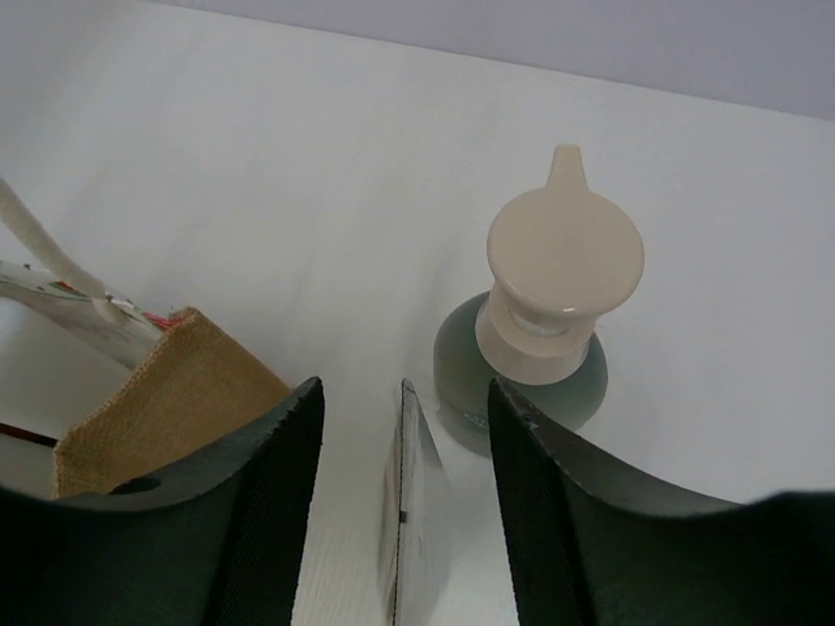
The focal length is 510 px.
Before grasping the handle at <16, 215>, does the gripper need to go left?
Yes.
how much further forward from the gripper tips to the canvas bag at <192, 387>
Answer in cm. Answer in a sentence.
In the pointing direction, the distance still to close between the jaws and the canvas bag at <192, 387> is 4.2 centimetres.
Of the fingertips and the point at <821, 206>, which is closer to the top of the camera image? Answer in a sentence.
The point at <821, 206> is nearer the top of the camera image than the fingertips.
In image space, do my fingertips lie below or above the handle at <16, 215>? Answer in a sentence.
In the camera image, the fingertips are below the handle at <16, 215>.
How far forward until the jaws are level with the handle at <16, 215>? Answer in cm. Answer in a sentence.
Along the tool axis, the handle at <16, 215> sits beyond the tool tip by 5.9 centimetres.
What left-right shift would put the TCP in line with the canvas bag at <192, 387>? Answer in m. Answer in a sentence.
The lateral move that lines the hand up with the canvas bag at <192, 387> is 0.097 metres to the left.
